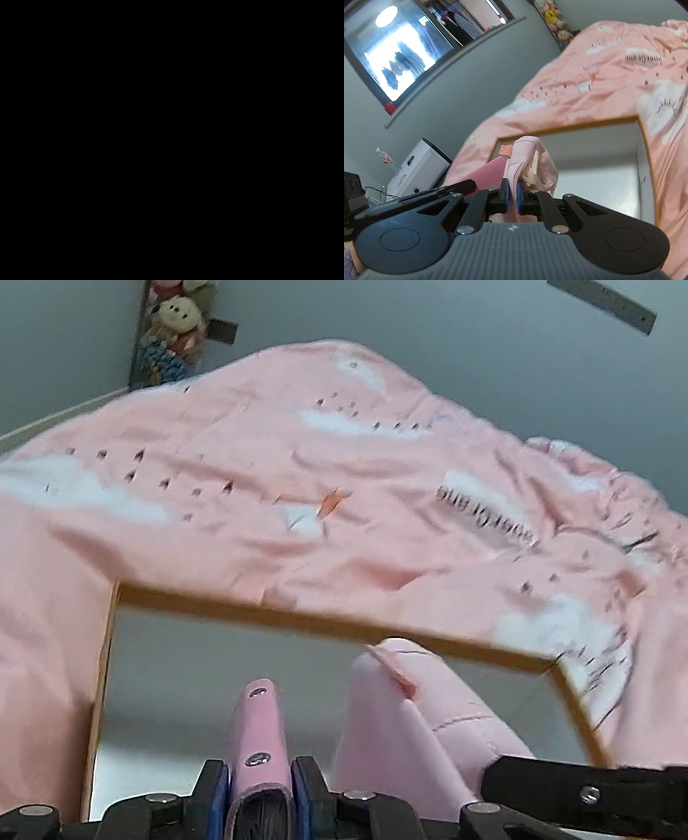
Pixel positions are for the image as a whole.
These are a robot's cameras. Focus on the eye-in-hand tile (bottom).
Estimate depth: the pale pink fabric pouch at pixel (414, 730).
Options: 177 mm | 126 mm
Answer: 177 mm
Compute the depth of the pink notebook at pixel (258, 737) in camera coordinates.
Options: 281 mm | 139 mm
Answer: 139 mm
In three-dimensional space, how far apart are the pink notebook at pixel (258, 737) and the pale pink fabric pouch at pixel (414, 730)?
Options: 102 mm | 59 mm
Answer: 59 mm
